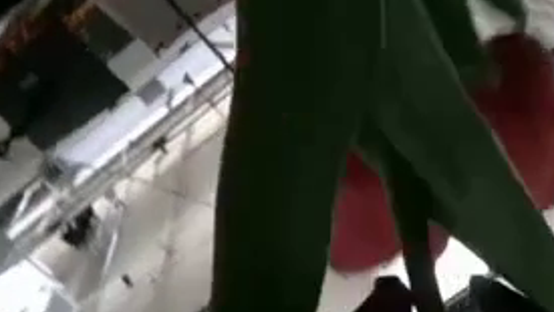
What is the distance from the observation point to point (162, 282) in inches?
181.66

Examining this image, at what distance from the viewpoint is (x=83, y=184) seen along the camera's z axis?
18.517ft

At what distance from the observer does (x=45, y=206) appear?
5707 millimetres

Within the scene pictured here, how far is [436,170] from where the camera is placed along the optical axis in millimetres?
93

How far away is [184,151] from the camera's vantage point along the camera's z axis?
5752mm

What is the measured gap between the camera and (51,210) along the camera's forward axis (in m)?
5.674

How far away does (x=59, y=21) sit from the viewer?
2.927 m

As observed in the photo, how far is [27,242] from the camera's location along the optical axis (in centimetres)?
563.2
